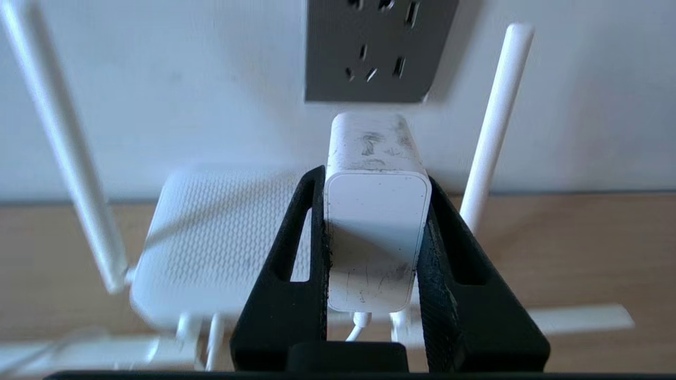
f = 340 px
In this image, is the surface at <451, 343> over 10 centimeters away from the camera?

no

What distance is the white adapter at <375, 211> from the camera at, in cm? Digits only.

10.0

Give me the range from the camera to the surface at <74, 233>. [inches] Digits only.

11.3

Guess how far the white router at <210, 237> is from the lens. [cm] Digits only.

25.1

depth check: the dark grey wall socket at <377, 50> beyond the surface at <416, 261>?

yes

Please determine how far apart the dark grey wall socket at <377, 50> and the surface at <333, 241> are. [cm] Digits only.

16.1

